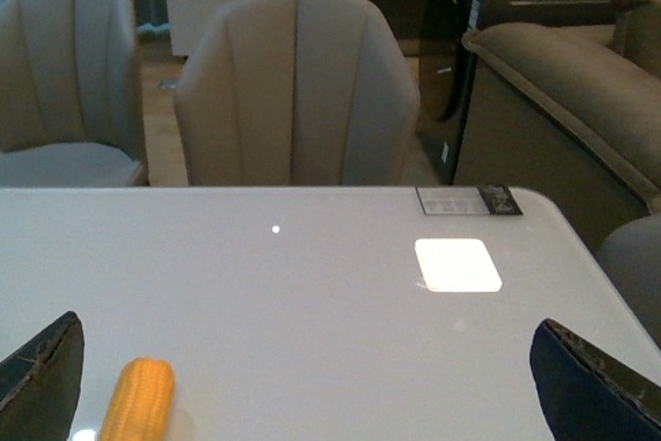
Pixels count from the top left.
Is the corn located at the right of the gripper, in this picture?
no

If we only count the gripper's forward direction, how far is the corn from the fingertips?
roughly 20.3 cm

Based on the wrist camera, what up or down move of the end effector aligns it with the corn?
28.0 cm down

